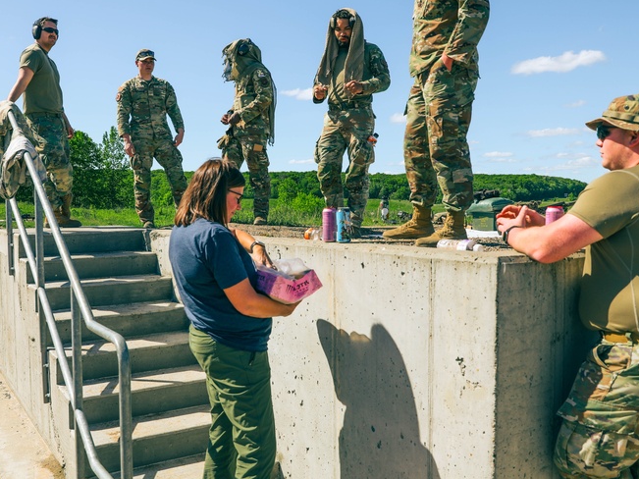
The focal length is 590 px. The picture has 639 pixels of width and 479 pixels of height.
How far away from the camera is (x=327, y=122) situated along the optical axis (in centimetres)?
630

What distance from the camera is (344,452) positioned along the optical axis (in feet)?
11.8

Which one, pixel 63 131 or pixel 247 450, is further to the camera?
pixel 63 131

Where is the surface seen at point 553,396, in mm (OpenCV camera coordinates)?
(1096, 735, 2859)

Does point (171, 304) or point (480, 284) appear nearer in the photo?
point (480, 284)

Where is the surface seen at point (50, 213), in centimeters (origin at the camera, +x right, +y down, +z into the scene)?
(-184, -18, 399)

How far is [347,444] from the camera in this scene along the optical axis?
3.55m

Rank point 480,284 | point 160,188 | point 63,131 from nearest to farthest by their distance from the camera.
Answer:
point 480,284, point 63,131, point 160,188

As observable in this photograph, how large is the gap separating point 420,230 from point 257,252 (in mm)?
1735

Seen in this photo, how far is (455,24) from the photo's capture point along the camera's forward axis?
4390 millimetres

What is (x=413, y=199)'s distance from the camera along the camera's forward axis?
4.72m

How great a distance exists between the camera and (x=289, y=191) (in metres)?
29.7

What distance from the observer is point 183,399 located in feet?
14.4

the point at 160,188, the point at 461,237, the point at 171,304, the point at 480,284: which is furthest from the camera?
the point at 160,188

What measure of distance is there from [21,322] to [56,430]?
132 cm

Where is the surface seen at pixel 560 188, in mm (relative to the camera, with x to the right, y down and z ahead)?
(12341, -2607, 30916)

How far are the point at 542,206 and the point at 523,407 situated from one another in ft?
6.81

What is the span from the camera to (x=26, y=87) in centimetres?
610

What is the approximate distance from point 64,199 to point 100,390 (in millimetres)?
2997

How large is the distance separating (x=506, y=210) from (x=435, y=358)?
0.83 meters

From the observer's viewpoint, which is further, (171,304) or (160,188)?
(160,188)

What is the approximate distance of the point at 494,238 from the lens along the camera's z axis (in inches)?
134

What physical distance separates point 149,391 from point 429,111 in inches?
111
